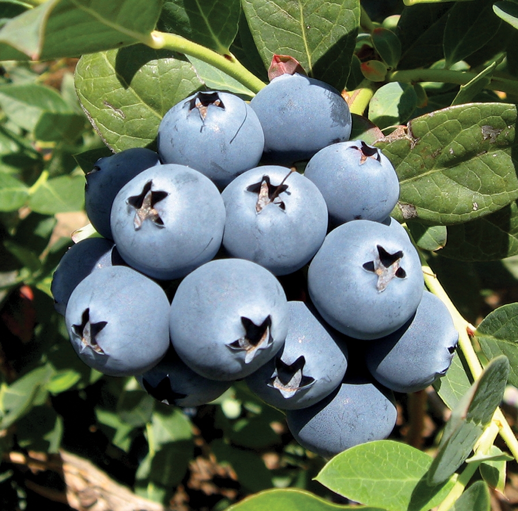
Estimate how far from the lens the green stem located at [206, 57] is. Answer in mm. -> 152 millimetres.
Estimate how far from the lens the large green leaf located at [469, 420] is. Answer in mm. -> 134 millimetres.
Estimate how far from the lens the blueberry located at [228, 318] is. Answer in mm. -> 123 millimetres.
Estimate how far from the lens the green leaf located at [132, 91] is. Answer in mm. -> 154 millimetres.
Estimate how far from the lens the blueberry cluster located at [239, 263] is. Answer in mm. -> 127 millimetres.
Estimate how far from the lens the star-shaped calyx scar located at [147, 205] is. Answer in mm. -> 127 millimetres.
